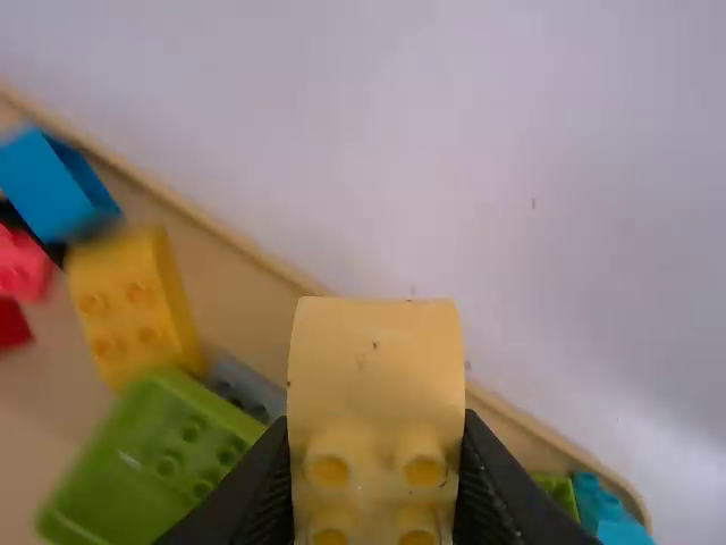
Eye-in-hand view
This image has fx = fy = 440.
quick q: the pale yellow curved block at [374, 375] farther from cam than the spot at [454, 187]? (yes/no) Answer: no
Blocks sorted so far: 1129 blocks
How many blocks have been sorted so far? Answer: So far, 1129 blocks have been sorted.
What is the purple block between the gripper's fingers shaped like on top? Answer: It's pale yellow, not purple; its top is curved.
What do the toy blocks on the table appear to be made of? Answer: Plastic
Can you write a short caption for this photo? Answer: A gripper holds a toy block above a table scattered with colorful building blocks.
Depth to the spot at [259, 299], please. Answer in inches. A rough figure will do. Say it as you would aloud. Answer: seven inches
